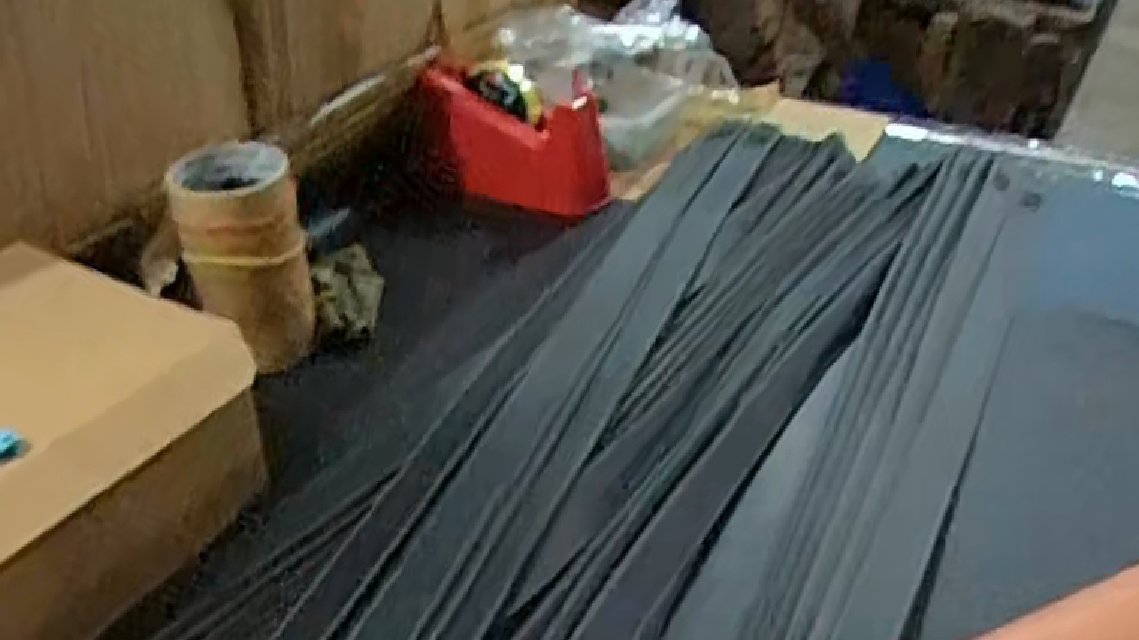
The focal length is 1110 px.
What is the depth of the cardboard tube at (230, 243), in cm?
79.5
